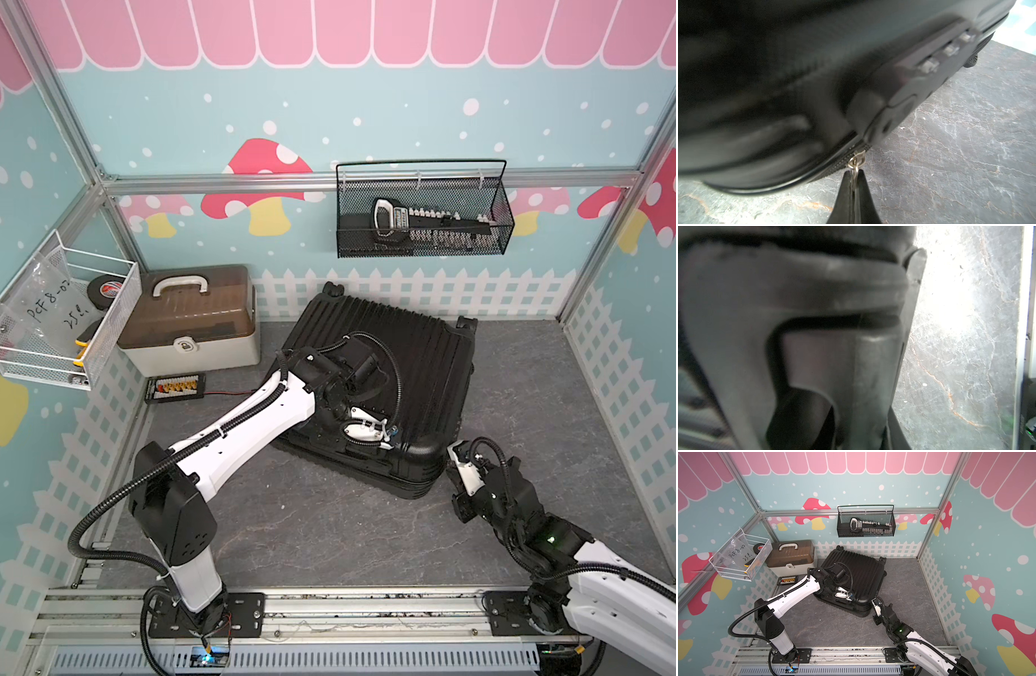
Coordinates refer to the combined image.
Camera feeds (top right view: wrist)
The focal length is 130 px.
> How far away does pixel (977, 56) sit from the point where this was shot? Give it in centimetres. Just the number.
33.9
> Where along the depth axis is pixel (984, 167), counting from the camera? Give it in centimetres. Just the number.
20.3
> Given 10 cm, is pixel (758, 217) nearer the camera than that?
No
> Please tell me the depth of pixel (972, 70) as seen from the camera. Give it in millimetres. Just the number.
312
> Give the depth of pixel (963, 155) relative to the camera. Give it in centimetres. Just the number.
20.9
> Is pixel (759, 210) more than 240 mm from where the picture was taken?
No
